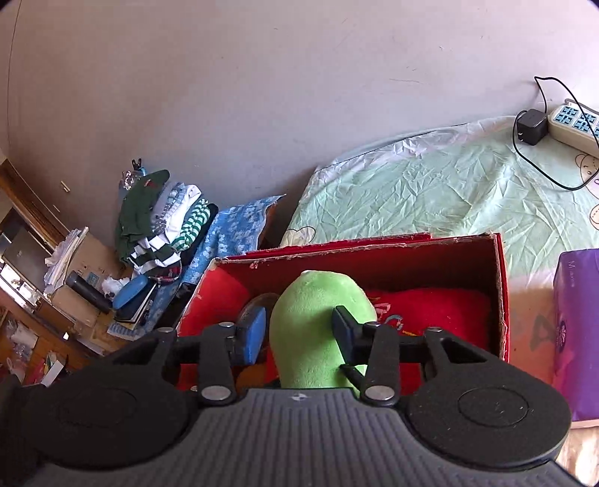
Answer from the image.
(1) Next, the distance between the red box at (x=500, y=300) and point (x=167, y=54). (Unit: inches) No need to be exact. Digits only.
Solution: 30
(2) Which of point (x=167, y=54) and point (x=348, y=281) is at the front, depth-wise?
Solution: point (x=348, y=281)
(3) For this image, determine the depth of point (x=107, y=314). (Unit: inches) No need to be exact. Digits only.
Solution: 33
(4) Which has the larger distance to the camera, point (x=107, y=164) or the red box at (x=500, y=300)?
Solution: point (x=107, y=164)
(5) Could you figure out which of point (x=511, y=81) and point (x=89, y=93) is farther away?
Solution: point (x=89, y=93)
(6) From this vantage point, how far off is point (x=435, y=39) (inches)? No need to be exact. Digits only.
Solution: 14
(7) Estimate the true distance between point (x=435, y=39) and point (x=107, y=314). (Unit: inches) No need to be exact. Digits only.
Solution: 48
